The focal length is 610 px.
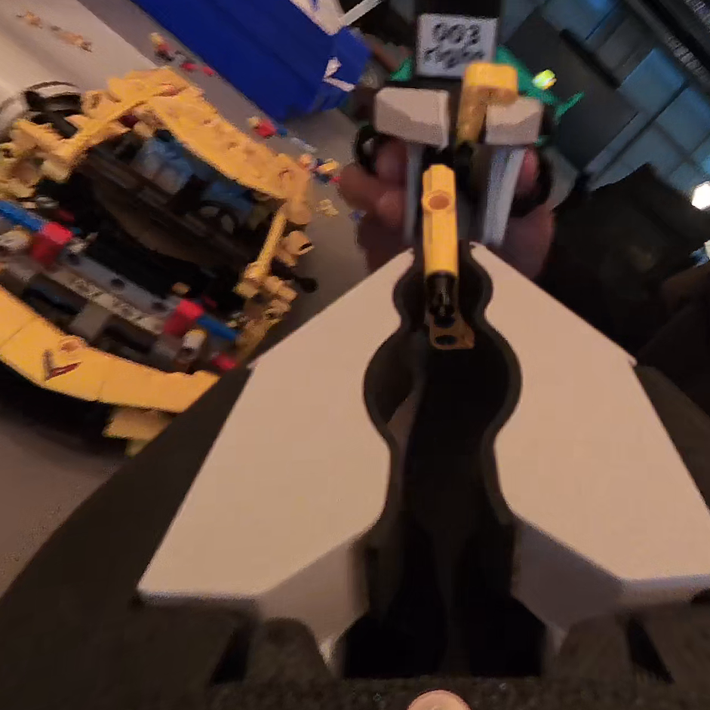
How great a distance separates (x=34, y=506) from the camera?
0.188 m

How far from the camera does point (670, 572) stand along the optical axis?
63 millimetres

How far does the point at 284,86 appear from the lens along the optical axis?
1.928 feet

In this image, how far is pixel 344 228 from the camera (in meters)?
0.517

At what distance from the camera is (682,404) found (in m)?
0.082

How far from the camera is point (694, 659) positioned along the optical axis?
0.056m

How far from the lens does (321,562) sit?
0.070 meters

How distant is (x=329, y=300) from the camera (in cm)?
39.8

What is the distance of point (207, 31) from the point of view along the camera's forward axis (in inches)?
22.92

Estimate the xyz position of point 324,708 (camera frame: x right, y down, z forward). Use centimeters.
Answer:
(-0.1, 2.9, 5.5)
